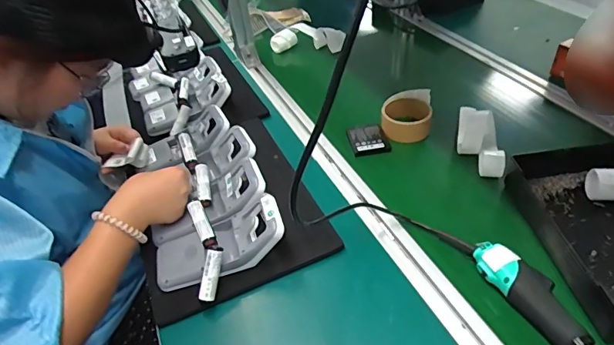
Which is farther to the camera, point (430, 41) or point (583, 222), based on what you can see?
point (430, 41)

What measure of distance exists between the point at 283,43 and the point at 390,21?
31.0 cm

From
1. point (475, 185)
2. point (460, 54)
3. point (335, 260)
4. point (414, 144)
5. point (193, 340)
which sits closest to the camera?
point (193, 340)

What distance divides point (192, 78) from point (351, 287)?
56.3 cm

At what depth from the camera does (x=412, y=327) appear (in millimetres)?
488

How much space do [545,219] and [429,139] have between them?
0.23 m

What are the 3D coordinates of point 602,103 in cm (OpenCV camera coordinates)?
(52.1, -12.2, 76.1)

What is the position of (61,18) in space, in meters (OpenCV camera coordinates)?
(-0.255, -0.160, 0.448)

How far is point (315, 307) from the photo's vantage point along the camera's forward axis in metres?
0.52

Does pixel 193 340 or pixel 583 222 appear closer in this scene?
pixel 193 340

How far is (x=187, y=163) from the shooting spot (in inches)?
26.39

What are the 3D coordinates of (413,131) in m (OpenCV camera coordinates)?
(0.184, -0.071, 0.745)

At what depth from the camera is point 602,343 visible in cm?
44.6

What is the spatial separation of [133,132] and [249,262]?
1.020ft

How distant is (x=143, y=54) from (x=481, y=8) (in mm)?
952

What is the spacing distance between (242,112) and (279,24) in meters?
0.41

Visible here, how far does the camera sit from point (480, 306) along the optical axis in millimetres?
532

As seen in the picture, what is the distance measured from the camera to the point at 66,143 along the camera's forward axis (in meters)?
0.61

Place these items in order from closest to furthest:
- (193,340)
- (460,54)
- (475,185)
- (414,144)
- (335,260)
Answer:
(193,340) → (335,260) → (475,185) → (414,144) → (460,54)

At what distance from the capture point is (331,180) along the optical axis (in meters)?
0.72

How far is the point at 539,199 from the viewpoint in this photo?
23.78 inches

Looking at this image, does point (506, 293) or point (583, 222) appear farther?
point (583, 222)

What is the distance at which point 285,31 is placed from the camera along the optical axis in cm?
100.2
